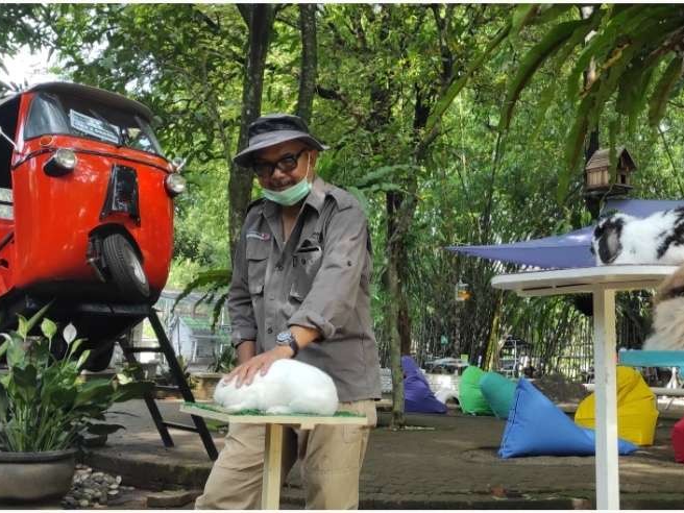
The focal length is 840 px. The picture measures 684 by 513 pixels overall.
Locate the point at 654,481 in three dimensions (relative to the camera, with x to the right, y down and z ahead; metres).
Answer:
(2.03, 1.46, 5.33)

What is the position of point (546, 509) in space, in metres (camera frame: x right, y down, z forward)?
(1.14, 1.41, 4.60)

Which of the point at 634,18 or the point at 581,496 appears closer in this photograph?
the point at 634,18

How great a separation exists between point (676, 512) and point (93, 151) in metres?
4.00

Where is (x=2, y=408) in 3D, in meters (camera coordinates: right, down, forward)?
(-1.81, 0.81, 4.65)

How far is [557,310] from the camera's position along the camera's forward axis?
1522cm

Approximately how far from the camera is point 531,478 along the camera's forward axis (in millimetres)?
5524

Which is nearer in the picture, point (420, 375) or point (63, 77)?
point (63, 77)

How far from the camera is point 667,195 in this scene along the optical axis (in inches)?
537

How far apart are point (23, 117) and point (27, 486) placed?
7.89 ft

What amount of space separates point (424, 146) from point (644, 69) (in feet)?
14.1

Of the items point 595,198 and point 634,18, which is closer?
point 634,18

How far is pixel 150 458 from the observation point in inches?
227

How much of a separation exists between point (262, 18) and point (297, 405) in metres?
5.40

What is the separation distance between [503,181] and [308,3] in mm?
7712

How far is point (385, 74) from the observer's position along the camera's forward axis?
8.86 m

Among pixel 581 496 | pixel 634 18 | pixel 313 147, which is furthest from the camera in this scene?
pixel 581 496

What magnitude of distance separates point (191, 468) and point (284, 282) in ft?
9.44

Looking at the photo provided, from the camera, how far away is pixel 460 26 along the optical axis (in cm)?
843

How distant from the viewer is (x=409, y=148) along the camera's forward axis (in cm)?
808

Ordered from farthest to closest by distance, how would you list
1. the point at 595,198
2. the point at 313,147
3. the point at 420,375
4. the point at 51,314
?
the point at 420,375 > the point at 595,198 > the point at 51,314 > the point at 313,147

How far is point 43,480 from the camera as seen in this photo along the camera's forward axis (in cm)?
464

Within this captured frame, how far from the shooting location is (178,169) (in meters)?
6.04
